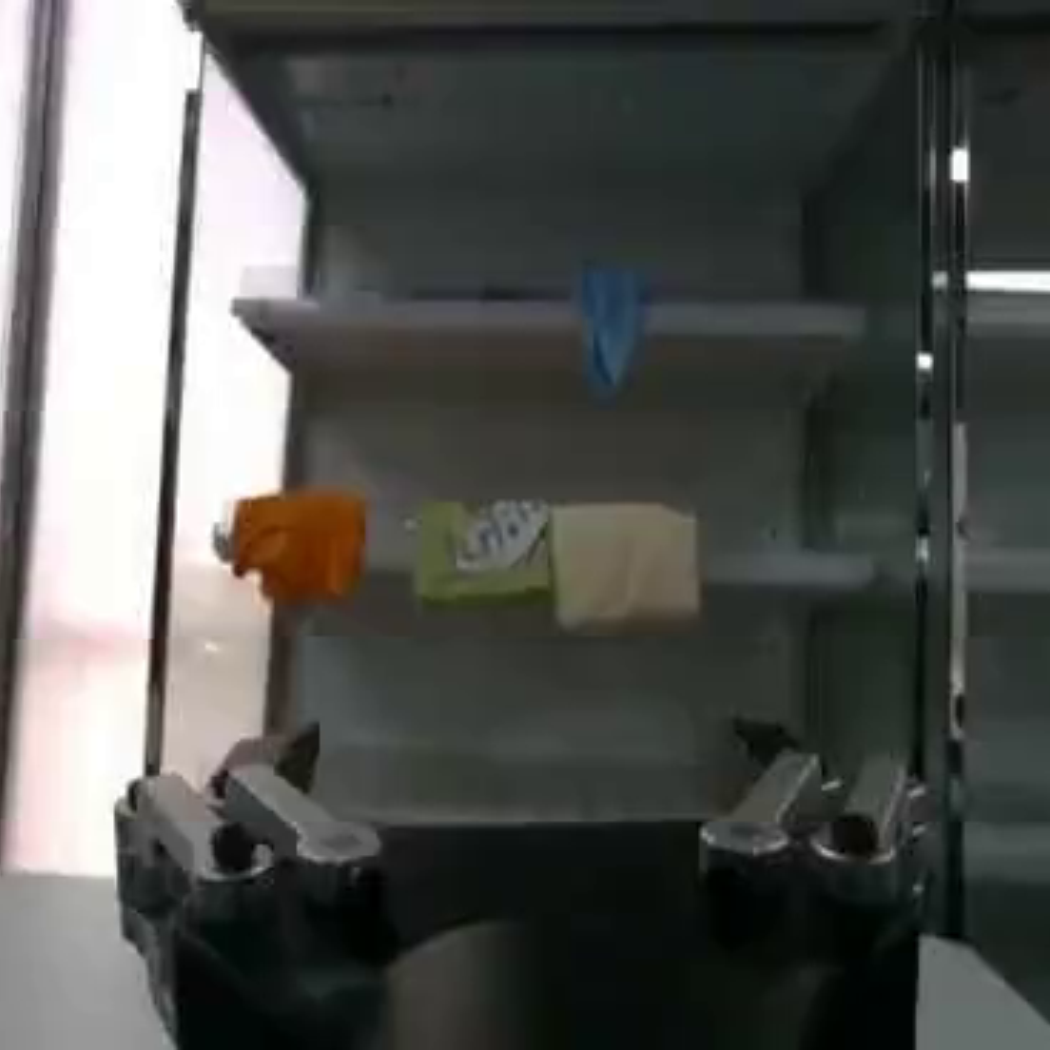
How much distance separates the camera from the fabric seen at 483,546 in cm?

127 cm

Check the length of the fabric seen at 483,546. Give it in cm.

18 cm

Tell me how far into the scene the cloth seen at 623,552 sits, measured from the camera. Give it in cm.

126 cm

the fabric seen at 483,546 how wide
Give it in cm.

13 cm

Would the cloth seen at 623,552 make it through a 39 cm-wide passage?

yes

